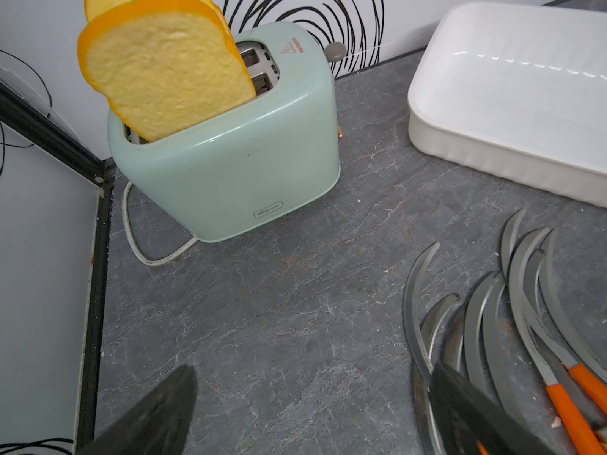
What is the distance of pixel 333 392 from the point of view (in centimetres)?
26.9

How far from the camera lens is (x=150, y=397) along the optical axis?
0.074 m

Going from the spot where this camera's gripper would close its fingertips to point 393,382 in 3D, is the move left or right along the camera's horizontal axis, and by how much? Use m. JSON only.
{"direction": "right", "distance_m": 0.092}

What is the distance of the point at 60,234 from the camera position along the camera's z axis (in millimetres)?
413

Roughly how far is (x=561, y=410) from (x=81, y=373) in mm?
573

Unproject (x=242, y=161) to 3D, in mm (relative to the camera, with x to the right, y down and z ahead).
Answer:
(-58, -59, 248)

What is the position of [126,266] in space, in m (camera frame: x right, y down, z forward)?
(-0.255, 0.053, 0.376)

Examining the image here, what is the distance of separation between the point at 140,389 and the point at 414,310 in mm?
330

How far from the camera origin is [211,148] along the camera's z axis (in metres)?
0.229

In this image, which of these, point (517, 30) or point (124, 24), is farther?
point (517, 30)

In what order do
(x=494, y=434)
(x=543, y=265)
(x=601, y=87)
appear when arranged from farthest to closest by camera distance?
(x=601, y=87)
(x=543, y=265)
(x=494, y=434)

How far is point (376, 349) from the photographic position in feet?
0.914

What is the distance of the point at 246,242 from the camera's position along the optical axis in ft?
1.179

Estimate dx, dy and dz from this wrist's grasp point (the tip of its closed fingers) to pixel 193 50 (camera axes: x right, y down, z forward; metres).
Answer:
(-0.081, -0.170, 0.091)

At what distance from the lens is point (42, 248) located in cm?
38.1

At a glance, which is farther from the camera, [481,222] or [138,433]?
[481,222]

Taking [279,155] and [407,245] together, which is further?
[407,245]

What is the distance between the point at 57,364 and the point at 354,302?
40.2 centimetres

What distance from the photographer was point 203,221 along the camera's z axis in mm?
307

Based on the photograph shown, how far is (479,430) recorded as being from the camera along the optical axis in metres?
0.068

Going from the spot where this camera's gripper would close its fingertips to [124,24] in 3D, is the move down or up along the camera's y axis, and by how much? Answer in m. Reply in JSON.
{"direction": "up", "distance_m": 0.167}

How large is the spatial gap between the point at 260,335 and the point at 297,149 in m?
0.206

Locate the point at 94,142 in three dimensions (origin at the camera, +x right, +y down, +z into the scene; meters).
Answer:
(-0.383, -0.146, 0.483)

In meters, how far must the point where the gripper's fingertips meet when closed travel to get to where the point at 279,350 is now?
0.219

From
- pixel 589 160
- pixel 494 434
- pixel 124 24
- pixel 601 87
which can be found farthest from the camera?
pixel 601 87

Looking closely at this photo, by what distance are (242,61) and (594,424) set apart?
43.1cm

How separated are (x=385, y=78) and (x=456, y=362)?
16.54 inches
